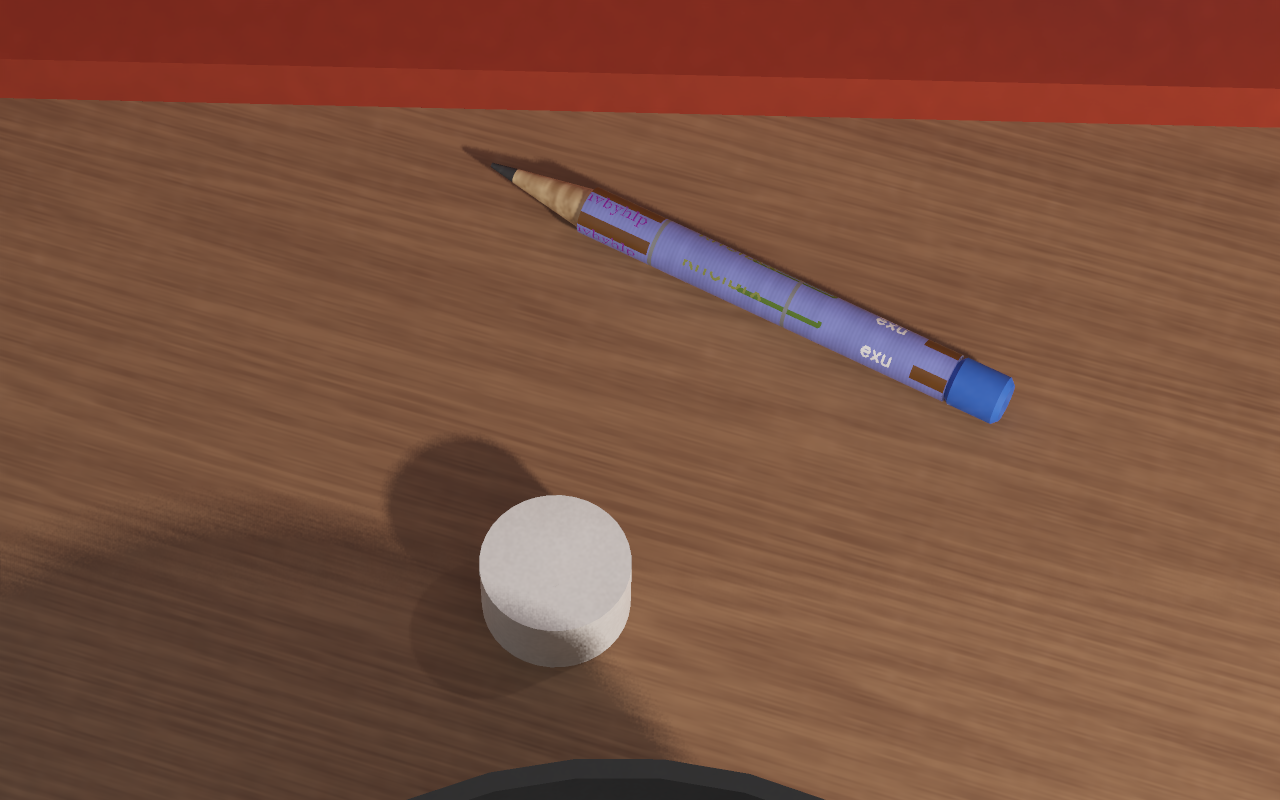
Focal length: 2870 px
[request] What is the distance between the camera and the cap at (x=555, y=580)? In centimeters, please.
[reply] About 46.5 cm
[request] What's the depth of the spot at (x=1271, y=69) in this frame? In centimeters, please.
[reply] About 52.2 cm
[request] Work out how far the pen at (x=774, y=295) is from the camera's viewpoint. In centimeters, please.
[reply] About 50.0 cm
